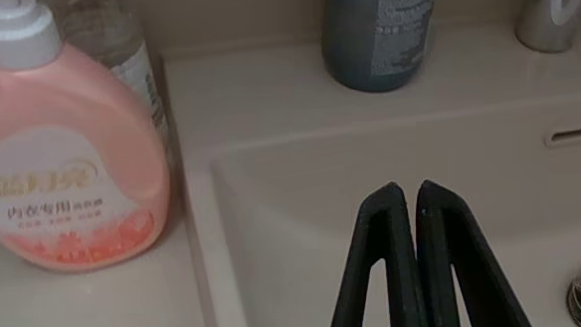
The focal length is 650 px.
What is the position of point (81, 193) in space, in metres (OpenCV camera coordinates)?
(-0.131, 0.021, 0.422)

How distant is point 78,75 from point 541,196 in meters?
0.371

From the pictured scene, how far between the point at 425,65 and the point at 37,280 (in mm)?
335

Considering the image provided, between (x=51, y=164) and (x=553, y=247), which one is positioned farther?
(x=553, y=247)

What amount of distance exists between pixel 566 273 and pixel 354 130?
0.679 ft

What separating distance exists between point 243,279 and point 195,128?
0.137m

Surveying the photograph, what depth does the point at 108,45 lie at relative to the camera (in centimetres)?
47.4

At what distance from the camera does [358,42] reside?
19.22 inches

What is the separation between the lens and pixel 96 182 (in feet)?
1.384

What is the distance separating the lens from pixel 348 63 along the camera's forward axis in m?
0.500

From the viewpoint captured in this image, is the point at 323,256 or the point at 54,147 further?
the point at 323,256

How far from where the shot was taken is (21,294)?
44.4cm

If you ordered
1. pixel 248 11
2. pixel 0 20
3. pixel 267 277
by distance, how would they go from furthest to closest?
1. pixel 248 11
2. pixel 267 277
3. pixel 0 20

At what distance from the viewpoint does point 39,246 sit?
0.442m

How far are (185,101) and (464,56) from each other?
230mm

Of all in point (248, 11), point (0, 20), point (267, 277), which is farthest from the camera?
point (248, 11)

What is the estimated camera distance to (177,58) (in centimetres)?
53.9

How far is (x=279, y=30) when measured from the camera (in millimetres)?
569

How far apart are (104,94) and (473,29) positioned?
12.79 inches

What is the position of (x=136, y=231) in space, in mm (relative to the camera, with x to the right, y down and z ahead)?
(-105, 48, 456)

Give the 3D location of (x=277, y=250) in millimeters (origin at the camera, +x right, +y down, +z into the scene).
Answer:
(-9, 65, 476)

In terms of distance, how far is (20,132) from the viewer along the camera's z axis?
1.248ft
